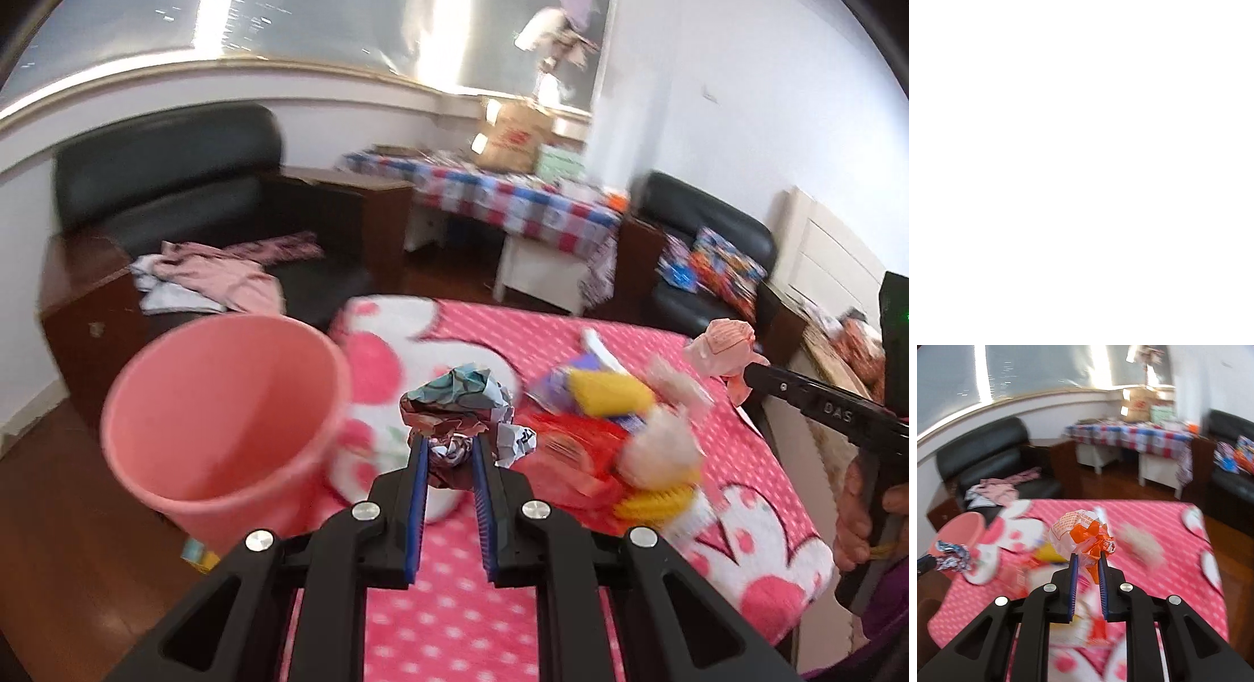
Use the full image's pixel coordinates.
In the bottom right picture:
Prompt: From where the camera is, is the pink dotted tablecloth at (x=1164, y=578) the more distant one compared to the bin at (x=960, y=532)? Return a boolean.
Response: False

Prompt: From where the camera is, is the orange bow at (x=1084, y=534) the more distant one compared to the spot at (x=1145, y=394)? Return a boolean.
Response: False

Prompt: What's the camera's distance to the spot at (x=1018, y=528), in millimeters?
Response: 367 mm.

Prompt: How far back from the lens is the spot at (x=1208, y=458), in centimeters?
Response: 74.5 cm.

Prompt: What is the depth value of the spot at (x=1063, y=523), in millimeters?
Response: 142 mm.

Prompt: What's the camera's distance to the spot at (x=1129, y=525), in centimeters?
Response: 27.6 cm.

